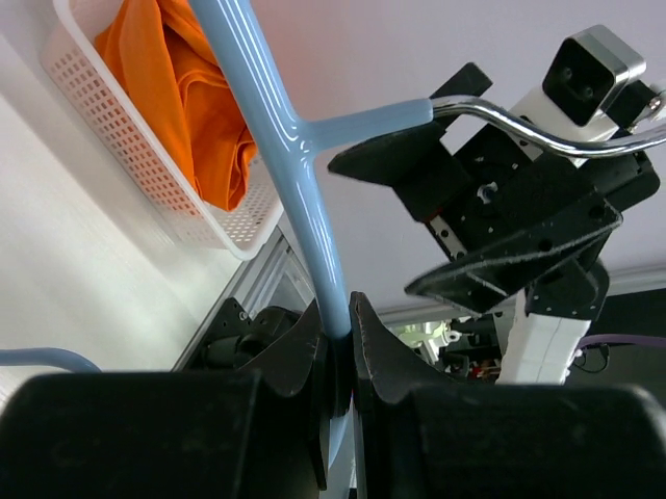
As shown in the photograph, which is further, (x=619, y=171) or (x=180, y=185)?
(x=180, y=185)

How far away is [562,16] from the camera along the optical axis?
1.643 ft

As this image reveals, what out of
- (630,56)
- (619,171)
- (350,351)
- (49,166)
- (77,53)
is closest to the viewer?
(350,351)

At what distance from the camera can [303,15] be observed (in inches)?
22.41

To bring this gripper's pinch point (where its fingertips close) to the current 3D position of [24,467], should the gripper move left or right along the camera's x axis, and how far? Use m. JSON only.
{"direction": "left", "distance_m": 0.025}

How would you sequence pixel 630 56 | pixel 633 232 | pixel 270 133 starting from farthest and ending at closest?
pixel 633 232 > pixel 630 56 > pixel 270 133

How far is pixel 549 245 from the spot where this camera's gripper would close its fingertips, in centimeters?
14.2

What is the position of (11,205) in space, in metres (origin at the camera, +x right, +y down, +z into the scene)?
(-0.314, -0.043, 0.387)

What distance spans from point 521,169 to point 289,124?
219mm

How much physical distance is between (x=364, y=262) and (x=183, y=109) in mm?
478

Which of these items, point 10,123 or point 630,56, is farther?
point 10,123

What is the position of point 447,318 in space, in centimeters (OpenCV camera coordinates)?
(22.1, 13.8, 81.9)

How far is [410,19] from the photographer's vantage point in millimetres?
543

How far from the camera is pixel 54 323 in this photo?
0.399 meters

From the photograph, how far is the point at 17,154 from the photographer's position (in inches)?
15.75

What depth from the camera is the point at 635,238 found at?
2.133 ft

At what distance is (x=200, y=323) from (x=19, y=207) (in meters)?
0.260

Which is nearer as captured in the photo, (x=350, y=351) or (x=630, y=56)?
(x=350, y=351)

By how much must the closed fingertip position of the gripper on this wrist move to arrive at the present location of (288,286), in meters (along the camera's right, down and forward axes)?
(-0.098, 0.052, 0.647)

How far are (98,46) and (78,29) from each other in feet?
0.410

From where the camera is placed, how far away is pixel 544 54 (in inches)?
20.85

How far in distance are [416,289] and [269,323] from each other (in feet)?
1.061

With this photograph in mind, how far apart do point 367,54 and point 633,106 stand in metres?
0.424

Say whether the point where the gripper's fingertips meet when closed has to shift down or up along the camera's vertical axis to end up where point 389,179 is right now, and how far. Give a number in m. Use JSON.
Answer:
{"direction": "up", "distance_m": 0.069}

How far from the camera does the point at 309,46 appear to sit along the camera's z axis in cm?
59.3

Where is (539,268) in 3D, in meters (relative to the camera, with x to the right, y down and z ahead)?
(0.117, 0.011, 0.235)

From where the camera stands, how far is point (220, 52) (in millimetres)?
68
